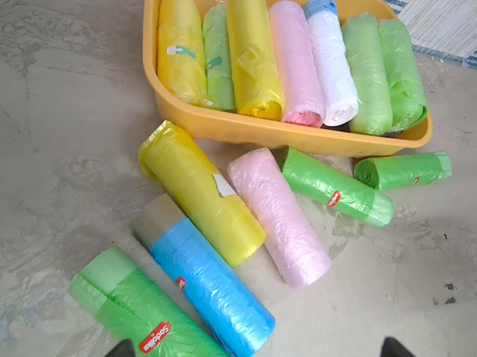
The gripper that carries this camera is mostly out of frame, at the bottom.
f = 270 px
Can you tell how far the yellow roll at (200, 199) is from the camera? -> About 23.7cm.
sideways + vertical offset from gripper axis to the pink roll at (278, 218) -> The alignment correction needed for the pink roll at (278, 218) in the end effector's frame is 1.8cm to the right and 4.4cm down.
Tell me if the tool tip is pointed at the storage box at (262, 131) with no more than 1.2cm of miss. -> no
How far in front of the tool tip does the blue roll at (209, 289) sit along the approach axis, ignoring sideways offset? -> Roughly 10.0cm.
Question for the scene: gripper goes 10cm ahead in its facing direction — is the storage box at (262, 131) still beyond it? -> yes
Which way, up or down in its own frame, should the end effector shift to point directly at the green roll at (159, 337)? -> For pointing at the green roll at (159, 337), the required vertical shift in the gripper's own frame is down.
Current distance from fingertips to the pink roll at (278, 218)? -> I'd put it at 16.5cm.
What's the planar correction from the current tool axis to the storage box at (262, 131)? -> It's 0.3cm to the right and 2.5cm up in the gripper's frame.
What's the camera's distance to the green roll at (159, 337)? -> It's about 19.4cm away.
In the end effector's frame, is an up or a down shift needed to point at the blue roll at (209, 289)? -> To aim directly at the blue roll at (209, 289), the end effector must shift, in its own frame, down.
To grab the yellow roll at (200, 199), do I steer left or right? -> left
